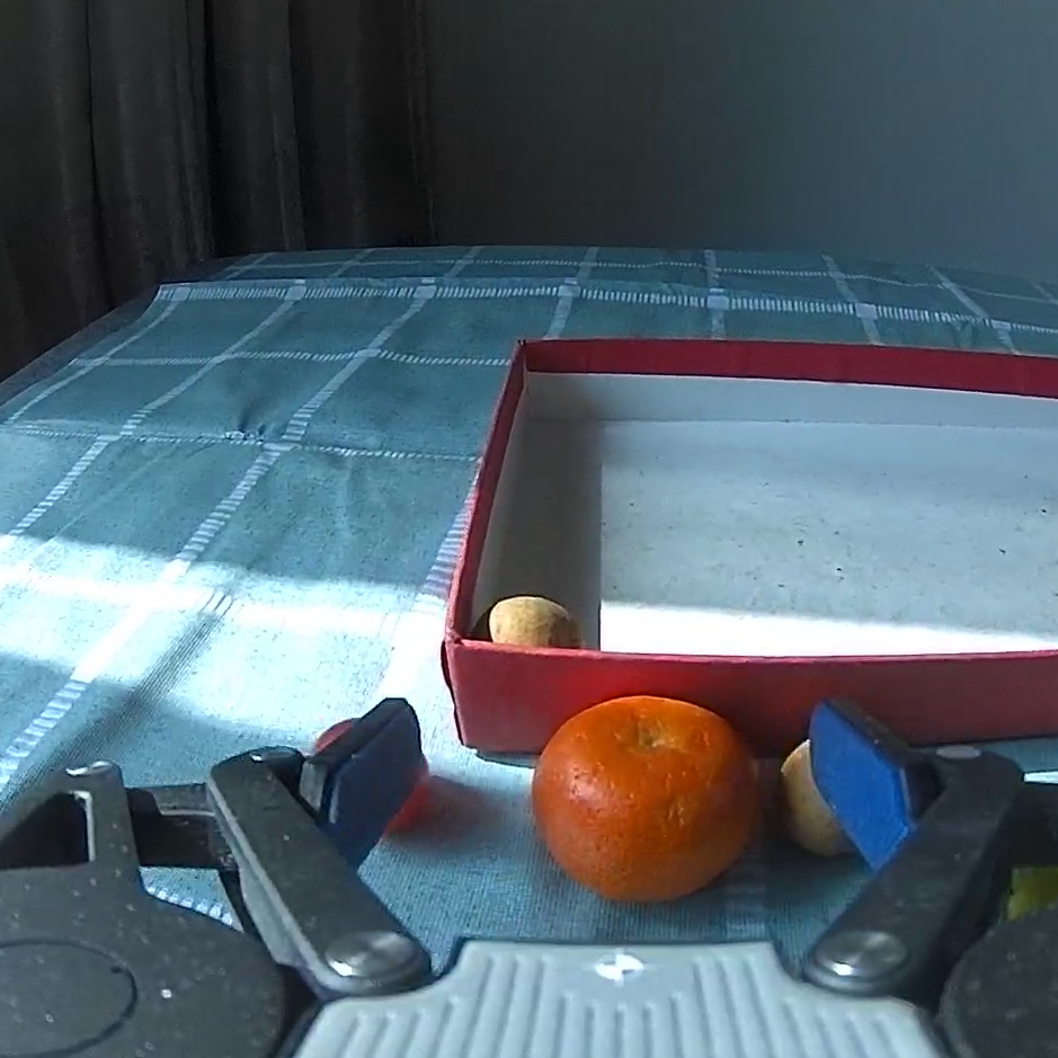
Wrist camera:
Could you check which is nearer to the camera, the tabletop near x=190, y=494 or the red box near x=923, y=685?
The red box
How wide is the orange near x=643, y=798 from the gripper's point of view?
4.4 centimetres
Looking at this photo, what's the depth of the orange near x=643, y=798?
14.5 centimetres
